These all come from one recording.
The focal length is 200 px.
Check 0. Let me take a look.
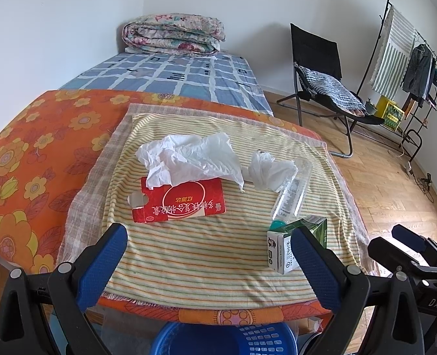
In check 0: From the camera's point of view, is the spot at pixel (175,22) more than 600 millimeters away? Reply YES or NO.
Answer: YES
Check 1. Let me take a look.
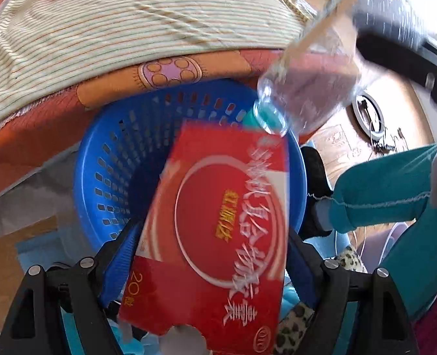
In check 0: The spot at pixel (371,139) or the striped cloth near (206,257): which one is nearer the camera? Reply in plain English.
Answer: The striped cloth near (206,257) is nearer the lens.
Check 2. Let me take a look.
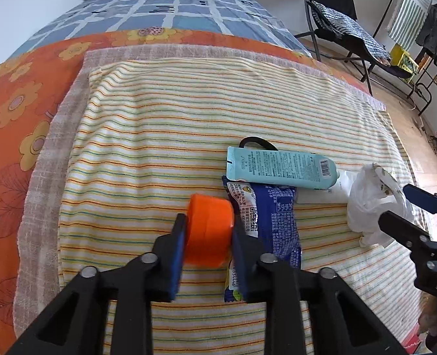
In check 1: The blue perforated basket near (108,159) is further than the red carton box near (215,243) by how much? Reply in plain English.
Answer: Depth difference is 132 millimeters.
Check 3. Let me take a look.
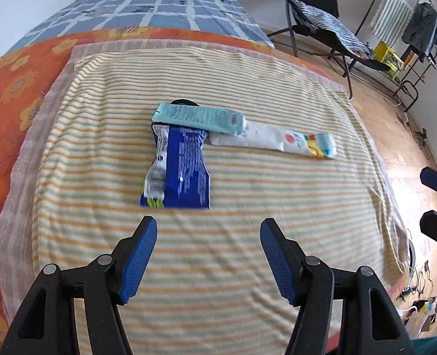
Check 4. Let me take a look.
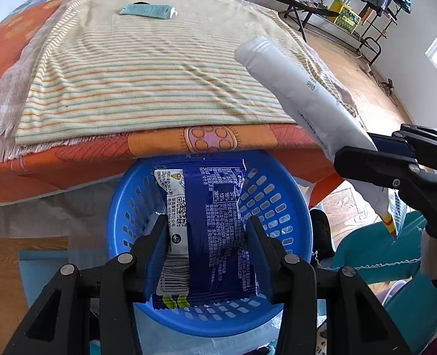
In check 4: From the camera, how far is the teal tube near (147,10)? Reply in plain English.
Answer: Its depth is about 244 millimeters.
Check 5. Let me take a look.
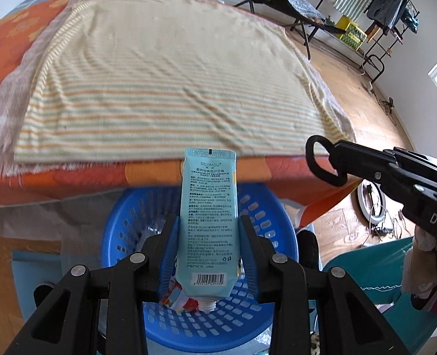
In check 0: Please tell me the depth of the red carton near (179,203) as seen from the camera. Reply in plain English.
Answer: Maybe 308 millimeters.
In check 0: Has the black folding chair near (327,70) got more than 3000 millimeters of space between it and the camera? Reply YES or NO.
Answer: NO
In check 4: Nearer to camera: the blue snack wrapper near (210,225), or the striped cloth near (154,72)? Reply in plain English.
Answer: the blue snack wrapper
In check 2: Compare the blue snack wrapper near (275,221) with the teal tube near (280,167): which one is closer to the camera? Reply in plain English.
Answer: That's the blue snack wrapper.
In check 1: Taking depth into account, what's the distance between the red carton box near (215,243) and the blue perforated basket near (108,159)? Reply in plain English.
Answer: Around 196 millimeters, point to point.
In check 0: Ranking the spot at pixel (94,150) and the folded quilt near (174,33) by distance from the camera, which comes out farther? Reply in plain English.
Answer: The folded quilt near (174,33), by depth.
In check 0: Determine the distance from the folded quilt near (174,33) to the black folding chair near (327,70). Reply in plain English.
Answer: Looks like 1259 millimeters.
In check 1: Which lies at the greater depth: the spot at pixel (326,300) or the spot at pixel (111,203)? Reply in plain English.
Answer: The spot at pixel (111,203) is the more distant one.
